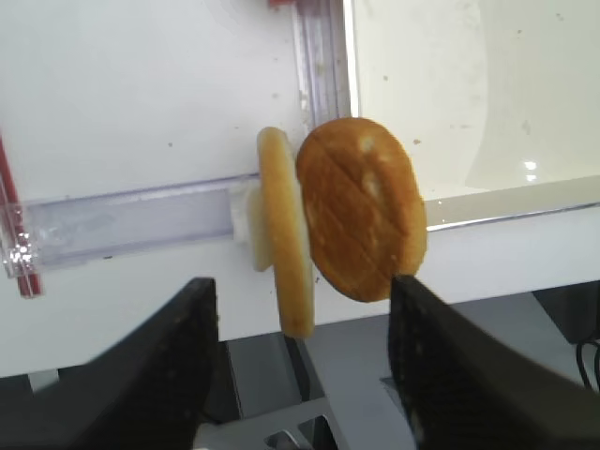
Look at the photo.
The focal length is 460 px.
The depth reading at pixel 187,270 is 26.5 cm.
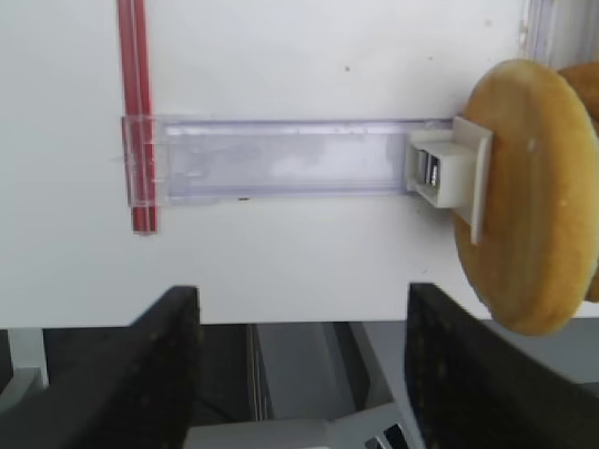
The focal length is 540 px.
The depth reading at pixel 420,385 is 11.0 cm.
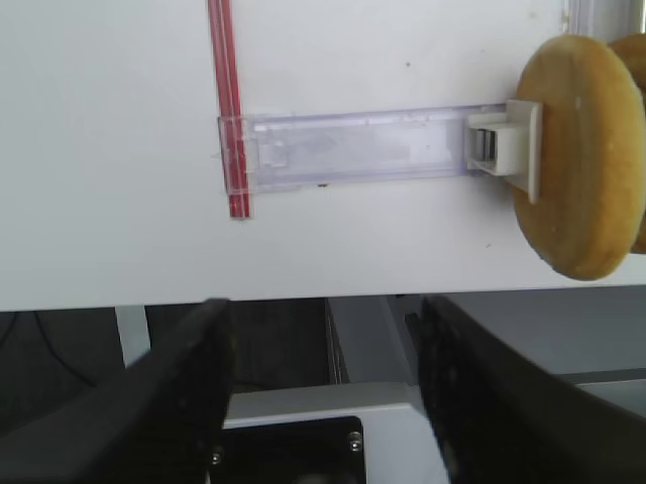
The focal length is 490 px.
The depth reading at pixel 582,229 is 17.1 cm.
